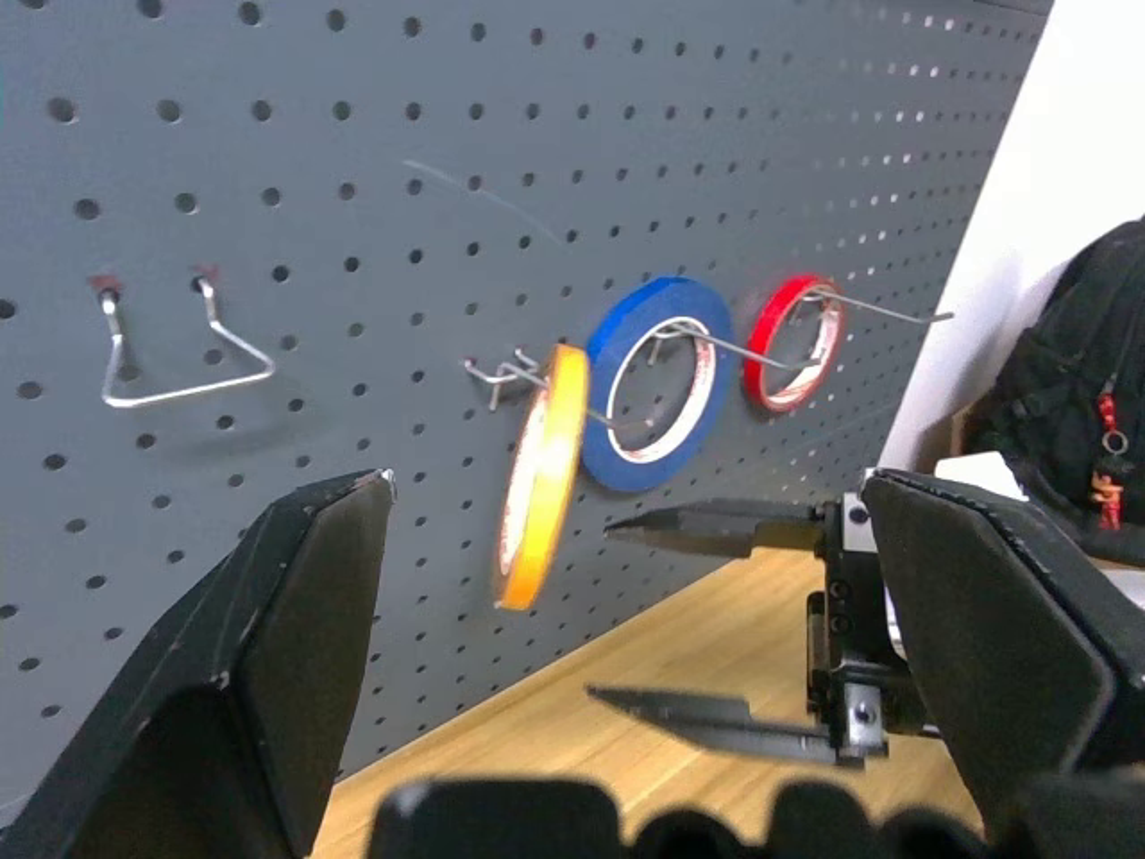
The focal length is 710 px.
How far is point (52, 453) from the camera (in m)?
0.212
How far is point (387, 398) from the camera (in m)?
0.276
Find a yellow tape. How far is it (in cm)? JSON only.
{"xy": [542, 475], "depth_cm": 23.2}
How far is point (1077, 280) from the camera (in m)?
0.721
